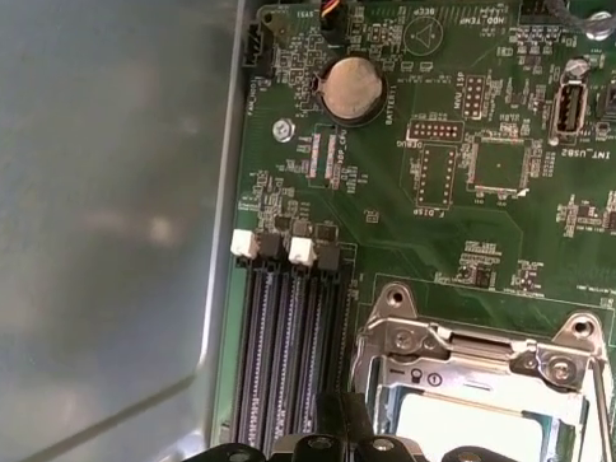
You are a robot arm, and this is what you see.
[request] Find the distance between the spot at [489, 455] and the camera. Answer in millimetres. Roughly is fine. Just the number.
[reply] 107
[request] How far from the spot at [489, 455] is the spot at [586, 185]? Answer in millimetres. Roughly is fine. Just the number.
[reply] 85
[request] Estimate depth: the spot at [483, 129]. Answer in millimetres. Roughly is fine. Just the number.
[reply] 156
